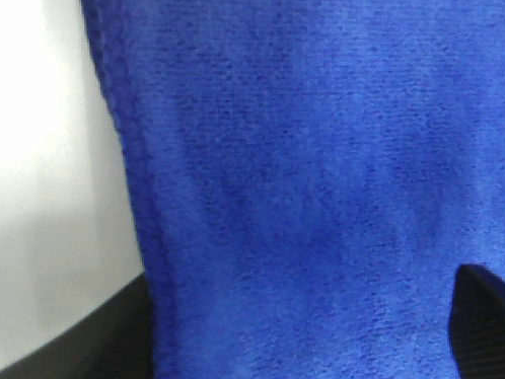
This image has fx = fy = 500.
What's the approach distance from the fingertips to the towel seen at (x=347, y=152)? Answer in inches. approx. 0.6 in
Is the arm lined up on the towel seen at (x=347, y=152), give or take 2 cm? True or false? false
